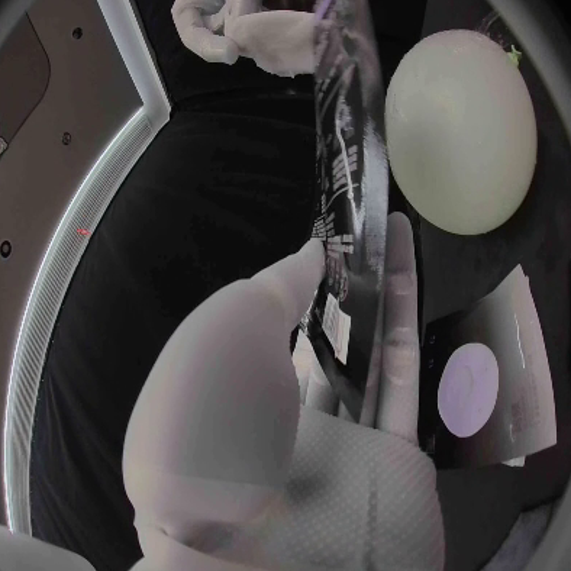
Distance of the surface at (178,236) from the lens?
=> 82.8 cm.
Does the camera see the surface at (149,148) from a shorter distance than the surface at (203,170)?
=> no
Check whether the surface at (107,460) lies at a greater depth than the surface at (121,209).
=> no
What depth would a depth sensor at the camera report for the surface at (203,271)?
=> The camera is 75.6 cm from the surface at (203,271).
